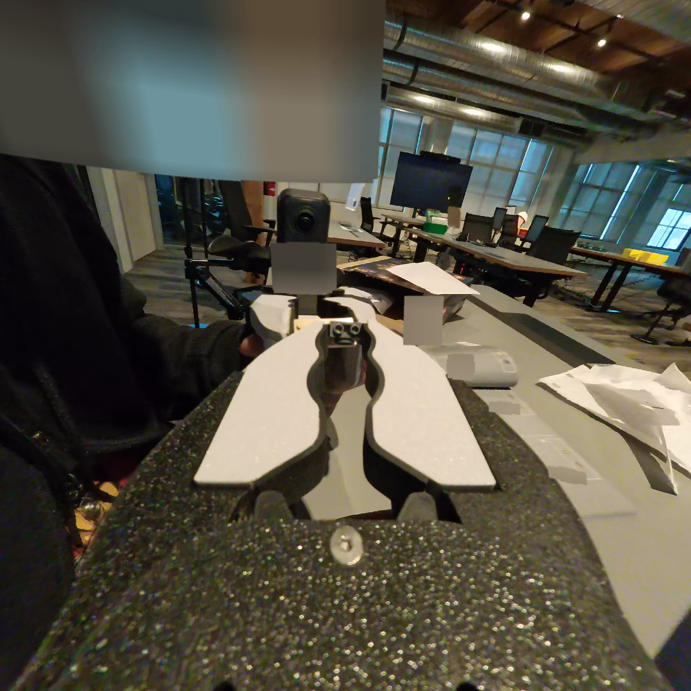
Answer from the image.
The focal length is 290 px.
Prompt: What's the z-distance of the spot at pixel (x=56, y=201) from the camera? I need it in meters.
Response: 0.23 m

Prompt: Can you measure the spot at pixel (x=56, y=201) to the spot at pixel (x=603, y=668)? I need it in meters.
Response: 0.36 m

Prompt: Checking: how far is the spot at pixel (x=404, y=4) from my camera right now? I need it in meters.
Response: 3.78 m

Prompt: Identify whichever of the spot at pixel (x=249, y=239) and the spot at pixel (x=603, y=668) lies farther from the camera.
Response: The spot at pixel (x=249, y=239)

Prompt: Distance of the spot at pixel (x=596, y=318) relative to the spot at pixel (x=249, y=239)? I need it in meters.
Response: 4.36 m

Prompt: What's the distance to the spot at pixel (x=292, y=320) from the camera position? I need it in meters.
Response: 0.15 m

